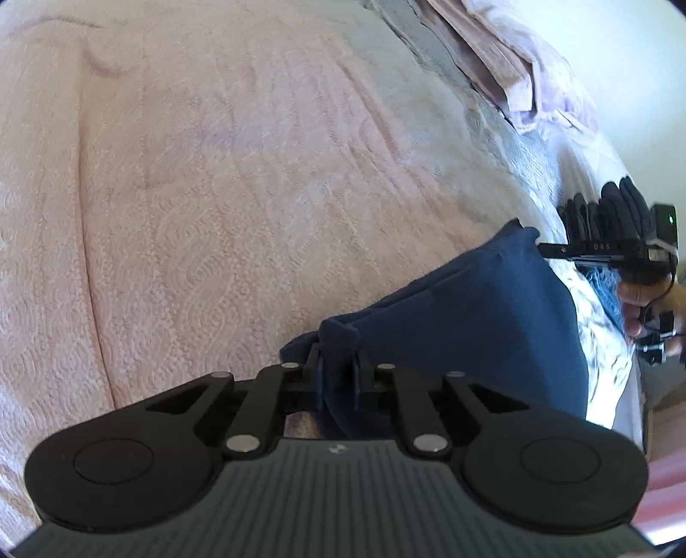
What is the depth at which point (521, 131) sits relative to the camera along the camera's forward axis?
59.0cm

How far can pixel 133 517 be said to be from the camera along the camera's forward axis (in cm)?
3.4

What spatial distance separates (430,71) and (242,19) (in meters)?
0.393

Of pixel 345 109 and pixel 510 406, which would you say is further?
pixel 345 109

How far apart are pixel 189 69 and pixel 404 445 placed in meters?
0.303

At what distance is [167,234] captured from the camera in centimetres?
15.4

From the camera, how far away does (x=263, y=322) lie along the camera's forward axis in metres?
0.157

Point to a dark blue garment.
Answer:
(471, 309)

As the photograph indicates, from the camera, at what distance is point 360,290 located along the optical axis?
0.650 feet

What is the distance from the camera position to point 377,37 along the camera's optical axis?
460 mm

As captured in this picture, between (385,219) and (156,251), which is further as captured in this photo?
(385,219)

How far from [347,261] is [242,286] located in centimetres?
7.1

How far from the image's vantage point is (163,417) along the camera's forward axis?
2.50 inches

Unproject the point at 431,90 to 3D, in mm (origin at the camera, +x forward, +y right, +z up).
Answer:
(454, 157, 316)

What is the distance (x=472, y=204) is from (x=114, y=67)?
393mm

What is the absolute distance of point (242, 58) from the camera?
25.2 centimetres

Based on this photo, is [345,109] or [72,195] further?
[345,109]

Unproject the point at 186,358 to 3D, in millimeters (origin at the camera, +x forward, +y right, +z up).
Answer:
(130, -69, -36)
